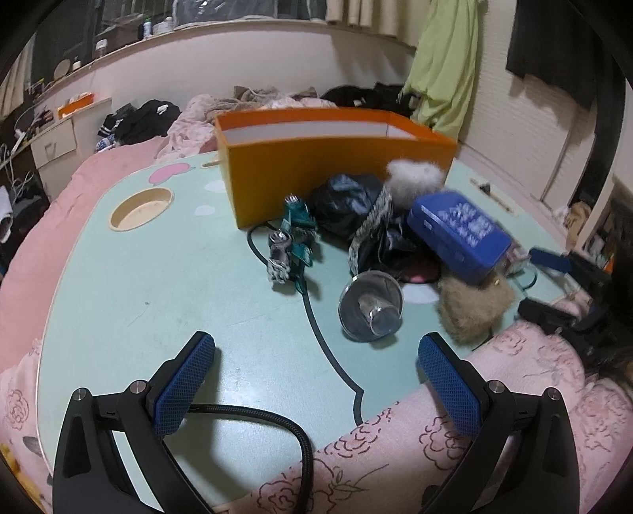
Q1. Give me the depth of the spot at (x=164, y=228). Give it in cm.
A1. 17.6cm.

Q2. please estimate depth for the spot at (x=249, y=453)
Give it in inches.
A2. 3.1in.

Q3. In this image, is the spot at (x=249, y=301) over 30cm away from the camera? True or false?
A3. False.

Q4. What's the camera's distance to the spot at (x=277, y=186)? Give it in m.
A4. 0.162m.

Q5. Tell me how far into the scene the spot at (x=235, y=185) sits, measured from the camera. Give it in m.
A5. 0.151m.

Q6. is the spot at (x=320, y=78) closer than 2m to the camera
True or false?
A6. True.

